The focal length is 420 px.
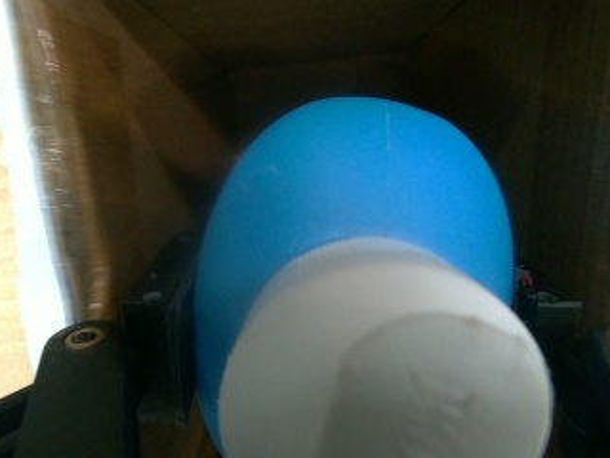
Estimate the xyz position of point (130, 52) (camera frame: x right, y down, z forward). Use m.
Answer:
(-0.040, -0.041, 0.094)

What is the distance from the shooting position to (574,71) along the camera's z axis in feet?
0.270

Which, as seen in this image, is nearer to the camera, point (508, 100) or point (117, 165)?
point (117, 165)

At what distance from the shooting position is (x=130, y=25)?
95mm

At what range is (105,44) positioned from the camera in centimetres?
8.2

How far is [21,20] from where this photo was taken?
0.060 m

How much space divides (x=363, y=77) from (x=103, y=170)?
0.176m

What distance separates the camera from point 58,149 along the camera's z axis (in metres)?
0.067

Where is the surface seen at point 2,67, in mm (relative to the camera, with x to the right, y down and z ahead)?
(-174, -93, 230)

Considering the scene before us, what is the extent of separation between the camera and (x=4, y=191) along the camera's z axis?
0.818ft

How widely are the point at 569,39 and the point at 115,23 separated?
93 mm

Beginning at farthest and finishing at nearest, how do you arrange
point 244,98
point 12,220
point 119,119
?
point 12,220, point 244,98, point 119,119

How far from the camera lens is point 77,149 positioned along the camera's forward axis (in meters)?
0.071

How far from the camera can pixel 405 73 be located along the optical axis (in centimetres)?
21.2

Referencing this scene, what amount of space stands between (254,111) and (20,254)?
0.179 metres

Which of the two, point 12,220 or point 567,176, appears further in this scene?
point 12,220

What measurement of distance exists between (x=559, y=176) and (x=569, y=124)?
0.035ft

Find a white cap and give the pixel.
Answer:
[376, 334]
